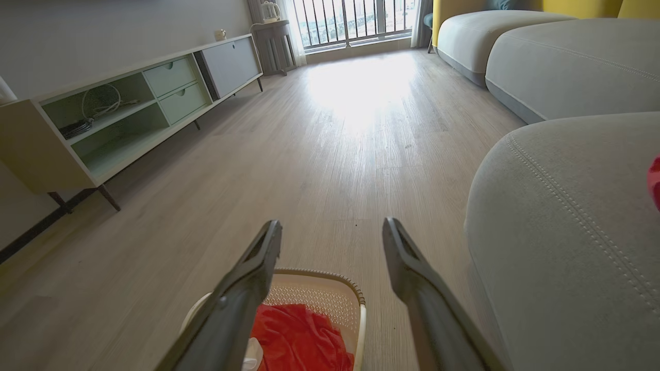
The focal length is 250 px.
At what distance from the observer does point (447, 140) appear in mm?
1106

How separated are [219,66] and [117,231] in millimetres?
1323

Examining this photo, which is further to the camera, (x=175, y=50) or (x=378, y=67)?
(x=378, y=67)

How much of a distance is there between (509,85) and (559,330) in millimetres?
1214

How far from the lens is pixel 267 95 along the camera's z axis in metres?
2.417

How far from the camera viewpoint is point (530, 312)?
0.300 meters

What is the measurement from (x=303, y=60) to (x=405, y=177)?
3021 mm

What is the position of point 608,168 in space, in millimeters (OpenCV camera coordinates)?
(310, -18, 272)

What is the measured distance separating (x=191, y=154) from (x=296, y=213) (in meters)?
1.007

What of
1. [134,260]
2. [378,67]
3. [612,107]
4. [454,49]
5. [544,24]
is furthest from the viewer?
[378,67]

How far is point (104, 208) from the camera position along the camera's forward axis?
46.58 inches

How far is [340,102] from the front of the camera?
6.043 feet

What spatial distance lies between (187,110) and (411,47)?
9.250 ft

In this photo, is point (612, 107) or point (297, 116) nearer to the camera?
point (612, 107)

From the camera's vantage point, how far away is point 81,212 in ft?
3.907

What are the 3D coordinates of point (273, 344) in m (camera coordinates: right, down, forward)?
(-0.104, 0.298, 0.474)

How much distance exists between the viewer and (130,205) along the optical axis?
3.821ft

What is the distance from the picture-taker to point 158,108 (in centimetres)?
135.8

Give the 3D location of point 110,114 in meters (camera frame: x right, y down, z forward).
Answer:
(-1.059, -0.340, 1.208)

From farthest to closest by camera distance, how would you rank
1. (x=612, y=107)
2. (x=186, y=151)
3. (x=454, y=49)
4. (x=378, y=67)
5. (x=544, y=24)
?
(x=378, y=67)
(x=454, y=49)
(x=186, y=151)
(x=544, y=24)
(x=612, y=107)

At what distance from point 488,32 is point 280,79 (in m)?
2.156

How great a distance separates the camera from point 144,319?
25.51 inches

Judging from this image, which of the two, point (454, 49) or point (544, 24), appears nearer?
point (544, 24)
